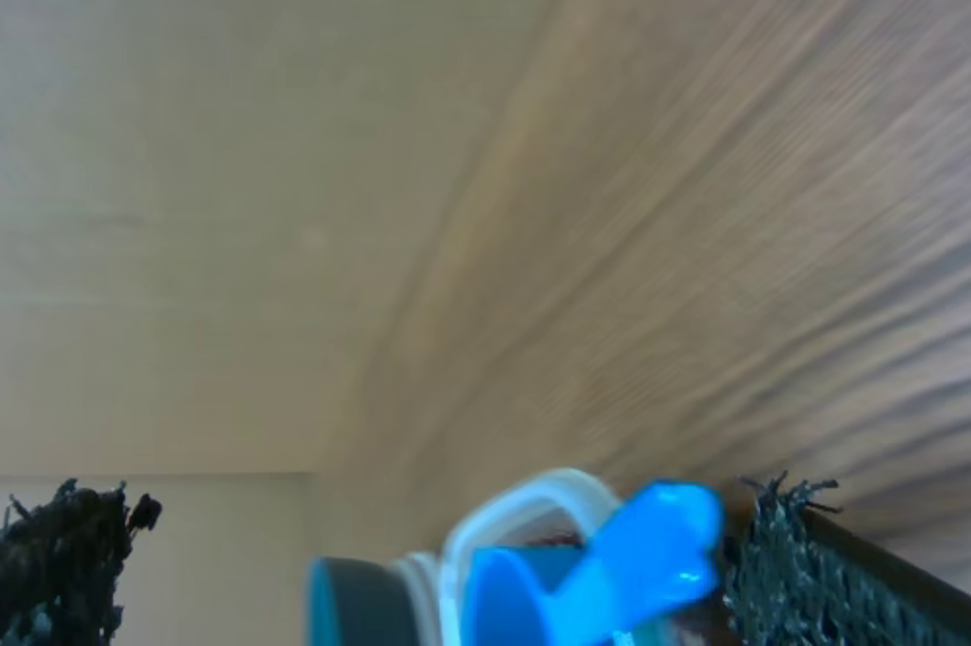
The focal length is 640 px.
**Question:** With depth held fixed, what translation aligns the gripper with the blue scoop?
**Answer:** Right 3.5 cm, then down 10.3 cm.

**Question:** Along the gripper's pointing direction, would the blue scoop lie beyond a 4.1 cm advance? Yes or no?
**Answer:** Yes.

